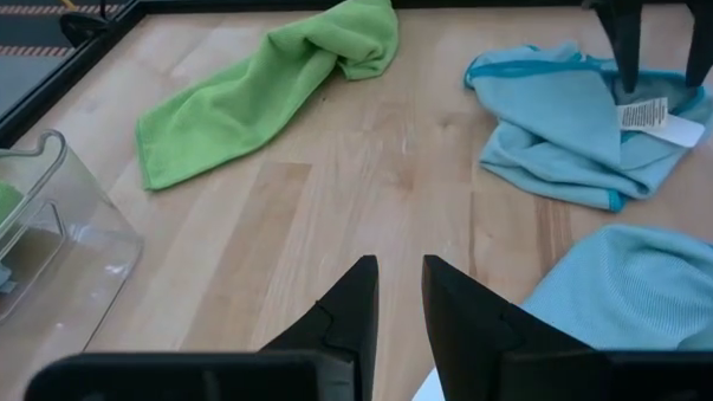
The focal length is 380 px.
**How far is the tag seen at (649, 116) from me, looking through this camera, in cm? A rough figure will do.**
29 cm

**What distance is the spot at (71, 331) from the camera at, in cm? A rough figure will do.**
28 cm

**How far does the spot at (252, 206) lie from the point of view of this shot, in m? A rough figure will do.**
0.33 m

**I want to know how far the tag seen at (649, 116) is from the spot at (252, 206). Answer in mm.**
326 mm

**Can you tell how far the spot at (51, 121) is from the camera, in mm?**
447 mm

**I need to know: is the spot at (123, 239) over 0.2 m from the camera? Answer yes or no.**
Yes

